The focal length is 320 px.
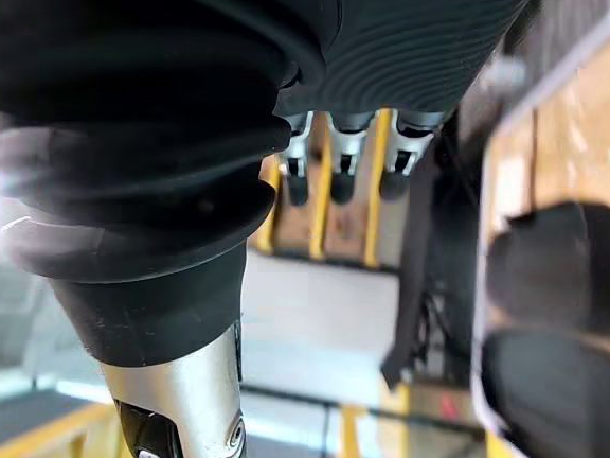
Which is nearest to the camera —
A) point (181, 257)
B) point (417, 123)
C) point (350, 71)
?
point (181, 257)

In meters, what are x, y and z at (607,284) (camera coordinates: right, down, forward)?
(0.291, 0.054, 0.308)

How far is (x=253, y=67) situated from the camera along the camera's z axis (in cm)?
6.1

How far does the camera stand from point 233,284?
0.083 metres

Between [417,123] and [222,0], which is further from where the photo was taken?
[417,123]

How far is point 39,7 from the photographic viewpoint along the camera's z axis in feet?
0.123

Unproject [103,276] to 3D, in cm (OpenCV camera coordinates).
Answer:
(-3.7, 0.9, 5.8)

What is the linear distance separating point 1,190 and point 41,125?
0.013 m

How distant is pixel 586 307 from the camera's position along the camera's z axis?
12.46 inches

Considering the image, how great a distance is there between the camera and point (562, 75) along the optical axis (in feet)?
1.179

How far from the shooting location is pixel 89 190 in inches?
2.03

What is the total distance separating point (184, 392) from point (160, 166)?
60 mm

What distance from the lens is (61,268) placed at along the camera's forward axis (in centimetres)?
5.6

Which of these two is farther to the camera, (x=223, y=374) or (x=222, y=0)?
(x=223, y=374)

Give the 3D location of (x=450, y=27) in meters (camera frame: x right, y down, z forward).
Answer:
(0.033, -0.046, 0.074)

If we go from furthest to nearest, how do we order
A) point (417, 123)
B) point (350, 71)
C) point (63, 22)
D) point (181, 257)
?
point (417, 123) → point (350, 71) → point (181, 257) → point (63, 22)

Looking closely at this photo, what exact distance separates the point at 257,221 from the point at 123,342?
0.042m

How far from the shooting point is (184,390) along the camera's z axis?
0.081 metres

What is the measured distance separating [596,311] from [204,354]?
0.386 m

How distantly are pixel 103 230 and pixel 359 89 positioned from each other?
0.075 metres

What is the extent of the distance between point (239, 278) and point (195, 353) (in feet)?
0.071

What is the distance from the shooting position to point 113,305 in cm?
6.7

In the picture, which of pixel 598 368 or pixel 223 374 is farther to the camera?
pixel 598 368
